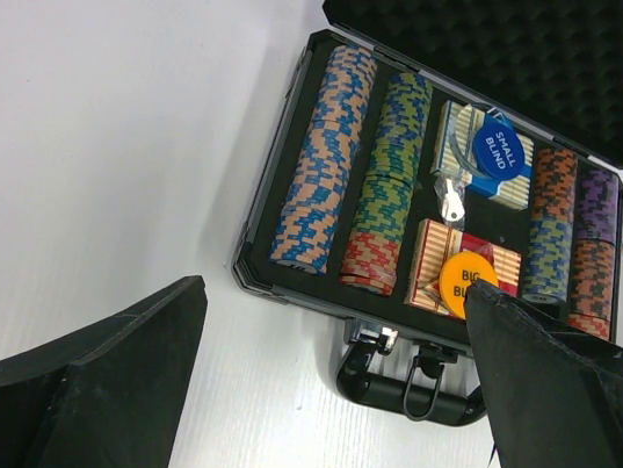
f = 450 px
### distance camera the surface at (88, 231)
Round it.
12 in

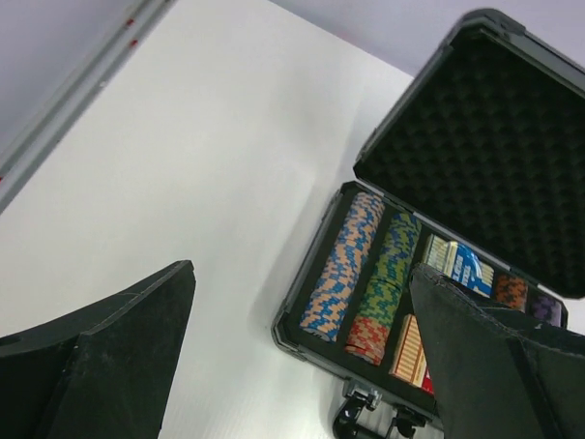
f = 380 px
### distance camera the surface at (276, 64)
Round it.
22 in

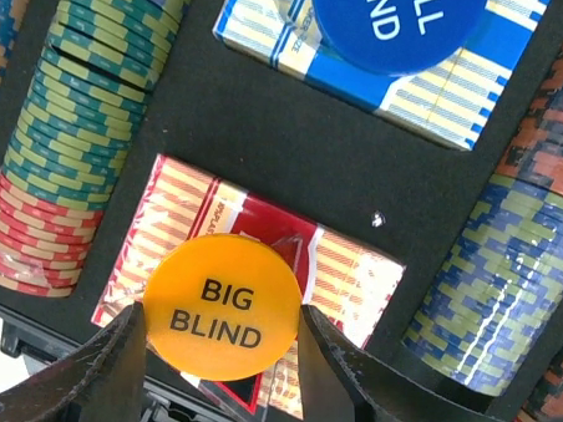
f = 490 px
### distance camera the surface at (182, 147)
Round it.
7 in

